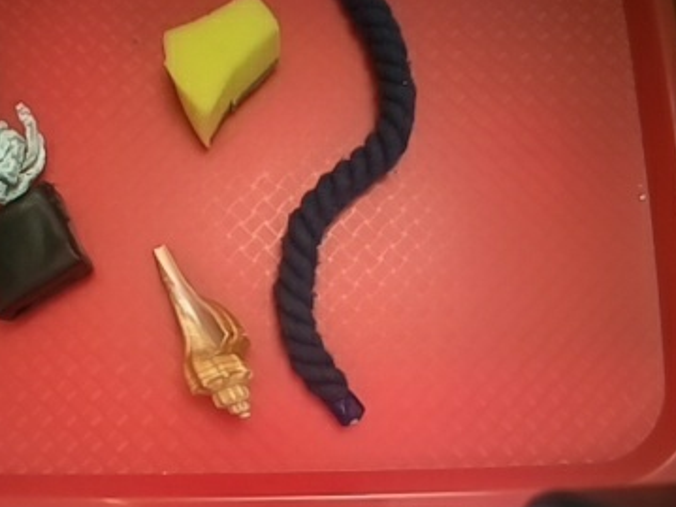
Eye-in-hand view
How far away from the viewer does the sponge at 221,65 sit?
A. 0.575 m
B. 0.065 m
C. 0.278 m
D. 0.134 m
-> C.
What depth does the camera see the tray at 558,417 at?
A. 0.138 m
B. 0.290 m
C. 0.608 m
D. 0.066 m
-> B.
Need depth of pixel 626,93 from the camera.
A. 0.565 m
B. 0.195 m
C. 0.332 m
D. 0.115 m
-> C.
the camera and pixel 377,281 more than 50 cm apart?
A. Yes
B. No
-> B.
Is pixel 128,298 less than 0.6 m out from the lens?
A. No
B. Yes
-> B.
